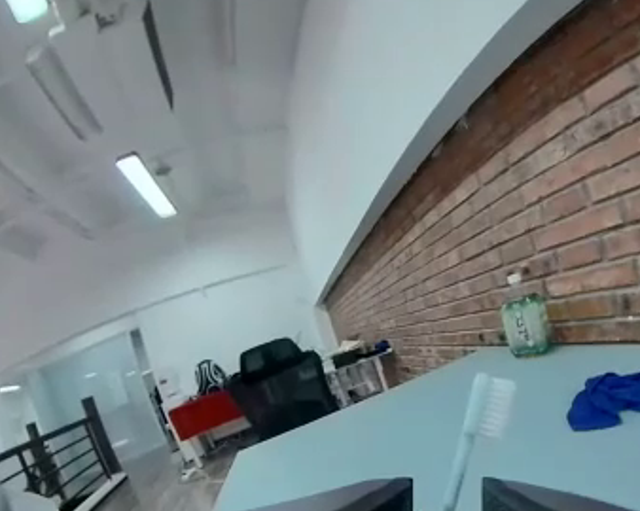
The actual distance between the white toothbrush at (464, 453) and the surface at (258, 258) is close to 168.8 inches.
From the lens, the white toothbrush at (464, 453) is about 3.4 inches away.
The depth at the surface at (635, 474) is 3.6 inches.
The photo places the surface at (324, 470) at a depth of 15.4 inches.
